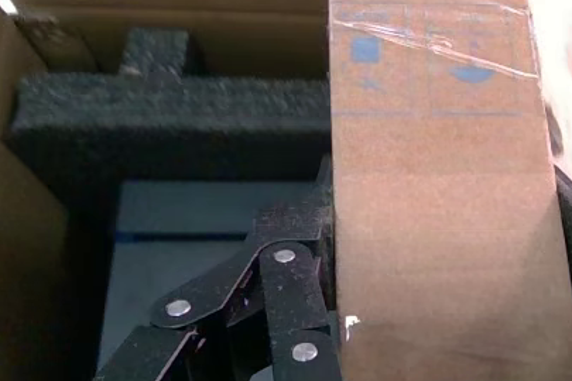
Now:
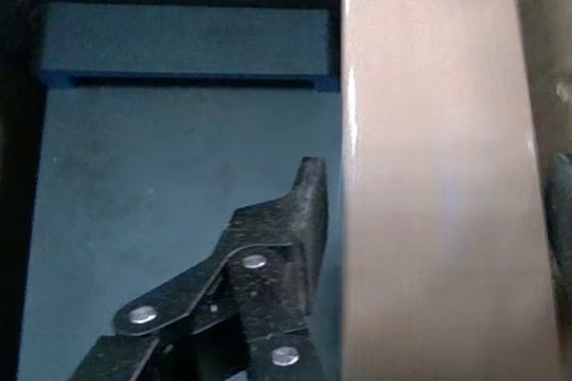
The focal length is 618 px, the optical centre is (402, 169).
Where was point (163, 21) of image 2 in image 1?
[206, 193]
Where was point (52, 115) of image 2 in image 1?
[118, 261]
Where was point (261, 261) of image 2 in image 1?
on the gripper
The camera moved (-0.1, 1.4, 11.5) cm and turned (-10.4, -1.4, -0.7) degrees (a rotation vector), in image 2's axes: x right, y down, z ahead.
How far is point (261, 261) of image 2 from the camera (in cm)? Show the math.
Same point in image 1: it moves with the camera, so can't triangulate
Estimated depth: about 11.4 cm
